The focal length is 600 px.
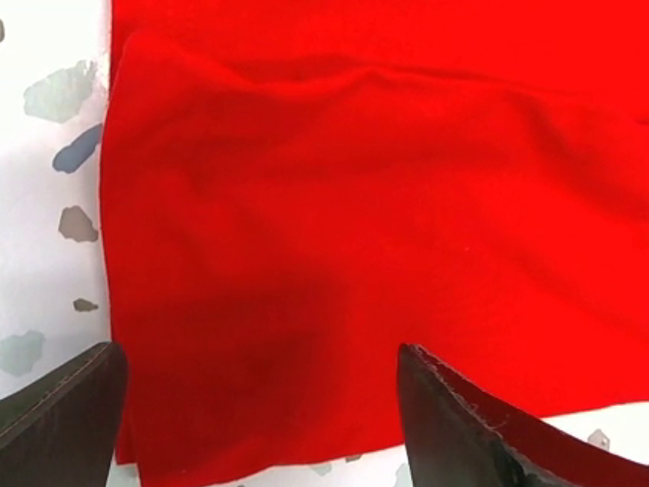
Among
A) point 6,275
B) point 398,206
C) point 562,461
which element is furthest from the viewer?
point 398,206

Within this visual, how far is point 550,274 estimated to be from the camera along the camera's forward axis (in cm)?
20.7

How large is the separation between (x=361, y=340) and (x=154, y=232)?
2.82 inches

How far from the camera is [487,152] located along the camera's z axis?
0.191 metres

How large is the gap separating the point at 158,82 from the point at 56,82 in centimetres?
2.6

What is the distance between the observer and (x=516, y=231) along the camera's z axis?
19.9cm

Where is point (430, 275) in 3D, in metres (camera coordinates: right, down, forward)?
(0.033, 0.010, 0.189)

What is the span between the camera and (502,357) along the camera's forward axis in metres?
0.205

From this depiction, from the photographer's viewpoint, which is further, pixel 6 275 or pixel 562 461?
pixel 6 275

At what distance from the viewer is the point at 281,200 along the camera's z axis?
170 millimetres

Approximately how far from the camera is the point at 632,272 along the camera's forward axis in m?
0.220

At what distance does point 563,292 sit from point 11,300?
0.572 feet

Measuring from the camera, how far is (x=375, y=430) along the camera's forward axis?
19.4cm

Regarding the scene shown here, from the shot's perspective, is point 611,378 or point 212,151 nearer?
point 212,151

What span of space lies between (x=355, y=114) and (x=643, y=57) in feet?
0.357

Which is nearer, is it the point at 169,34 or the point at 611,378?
the point at 169,34

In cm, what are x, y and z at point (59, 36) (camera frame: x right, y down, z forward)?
(-6.6, -5.2, 14.6)

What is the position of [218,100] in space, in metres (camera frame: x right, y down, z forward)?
(-0.028, -0.038, 0.158)

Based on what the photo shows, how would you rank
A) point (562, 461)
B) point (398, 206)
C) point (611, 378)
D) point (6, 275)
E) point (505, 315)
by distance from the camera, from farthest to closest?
point (611, 378)
point (505, 315)
point (398, 206)
point (6, 275)
point (562, 461)

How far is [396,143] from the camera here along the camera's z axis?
181 millimetres

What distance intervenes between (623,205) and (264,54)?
137 mm

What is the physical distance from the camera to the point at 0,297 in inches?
5.90

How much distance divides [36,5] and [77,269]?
67 millimetres
